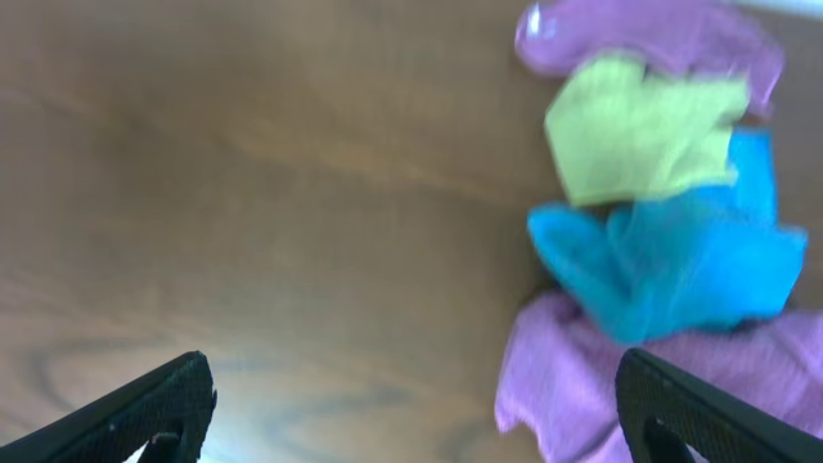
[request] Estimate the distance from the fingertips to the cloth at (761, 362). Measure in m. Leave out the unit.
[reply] 0.363
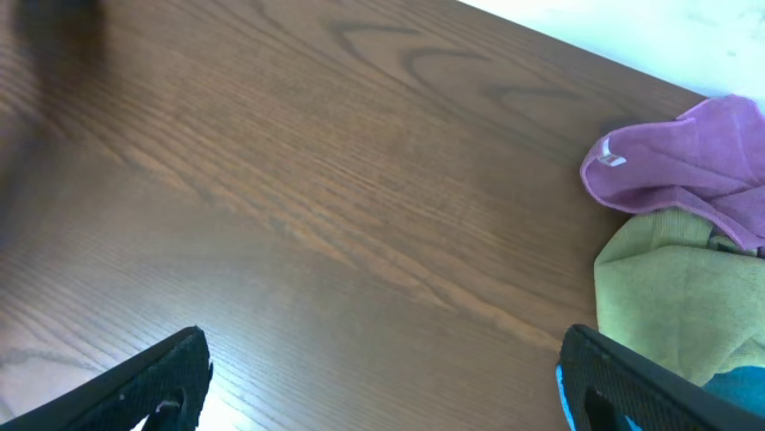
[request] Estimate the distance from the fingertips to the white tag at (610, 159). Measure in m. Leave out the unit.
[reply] 0.407
